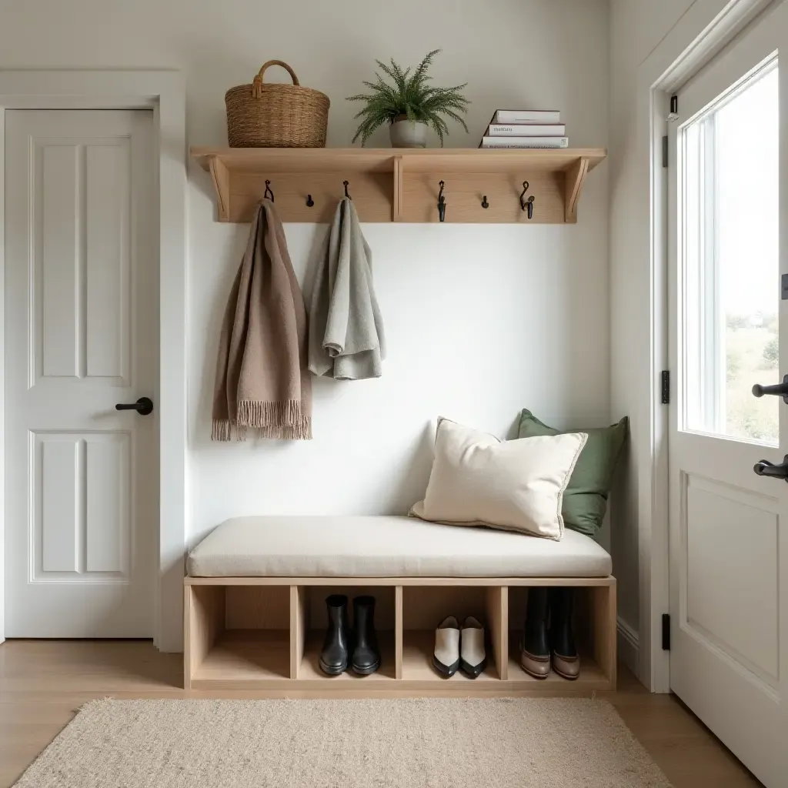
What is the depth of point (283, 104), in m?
2.168
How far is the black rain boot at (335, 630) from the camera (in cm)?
210.7
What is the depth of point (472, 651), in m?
2.080
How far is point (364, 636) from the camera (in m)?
2.133
